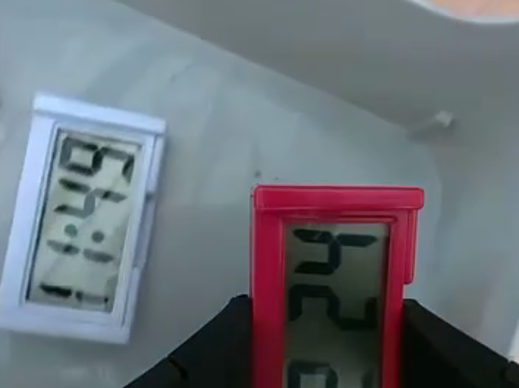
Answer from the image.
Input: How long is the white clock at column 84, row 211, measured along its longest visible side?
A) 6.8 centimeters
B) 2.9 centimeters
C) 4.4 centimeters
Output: A
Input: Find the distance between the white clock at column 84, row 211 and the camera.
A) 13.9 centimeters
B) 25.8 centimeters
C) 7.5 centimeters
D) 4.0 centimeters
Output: A
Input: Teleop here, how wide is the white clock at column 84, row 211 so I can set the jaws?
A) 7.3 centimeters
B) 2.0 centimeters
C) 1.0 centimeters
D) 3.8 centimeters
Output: D
